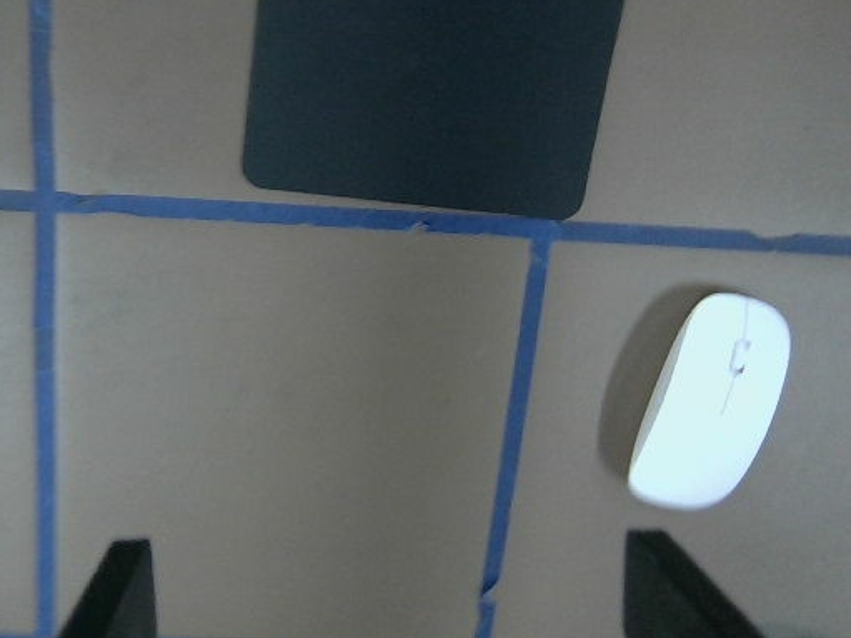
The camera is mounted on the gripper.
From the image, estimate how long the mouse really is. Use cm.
Around 11.6 centimeters, longest side.
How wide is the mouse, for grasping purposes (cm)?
About 5.9 centimeters, judging by the image.
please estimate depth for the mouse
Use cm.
The camera is 37.3 centimeters from the mouse.
